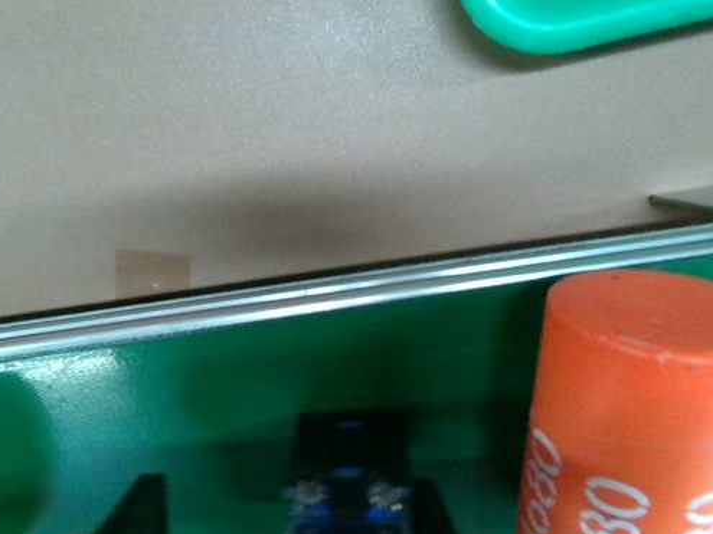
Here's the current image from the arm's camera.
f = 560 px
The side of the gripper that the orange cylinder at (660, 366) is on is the right.
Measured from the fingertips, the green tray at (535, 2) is 17.1 cm away.
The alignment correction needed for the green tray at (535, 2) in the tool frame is 7.6 cm to the right and 15.1 cm up.
